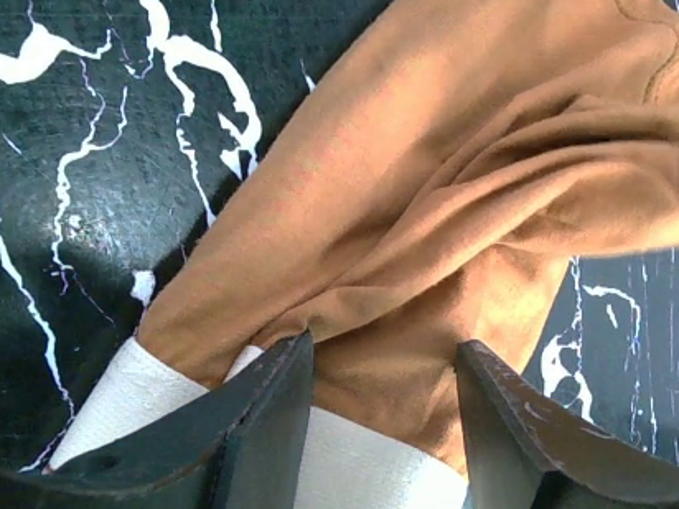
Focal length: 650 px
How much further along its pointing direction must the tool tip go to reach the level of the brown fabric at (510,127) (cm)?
The brown fabric at (510,127): 5.3 centimetres.

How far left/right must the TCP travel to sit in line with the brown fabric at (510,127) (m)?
Should be 0.033 metres right.

